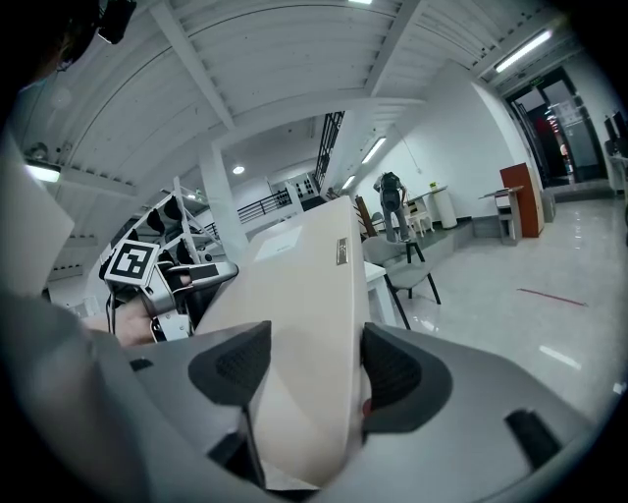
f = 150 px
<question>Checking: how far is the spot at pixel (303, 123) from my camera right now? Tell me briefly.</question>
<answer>The estimated depth of the spot at pixel (303, 123) from the camera is 560.9 cm.</answer>
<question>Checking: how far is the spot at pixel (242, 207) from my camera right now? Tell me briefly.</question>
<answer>The estimated depth of the spot at pixel (242, 207) from the camera is 727.1 cm.</answer>
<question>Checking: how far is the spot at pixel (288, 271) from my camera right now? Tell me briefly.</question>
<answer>The estimated depth of the spot at pixel (288, 271) from the camera is 13.7 cm.</answer>
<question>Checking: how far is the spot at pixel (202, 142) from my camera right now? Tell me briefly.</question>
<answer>The estimated depth of the spot at pixel (202, 142) from the camera is 142.5 cm.</answer>
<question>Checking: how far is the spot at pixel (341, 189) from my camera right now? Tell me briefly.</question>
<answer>The estimated depth of the spot at pixel (341, 189) from the camera is 602.1 cm.</answer>
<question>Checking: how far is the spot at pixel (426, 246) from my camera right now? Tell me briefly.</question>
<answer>The estimated depth of the spot at pixel (426, 246) from the camera is 202.3 cm.</answer>
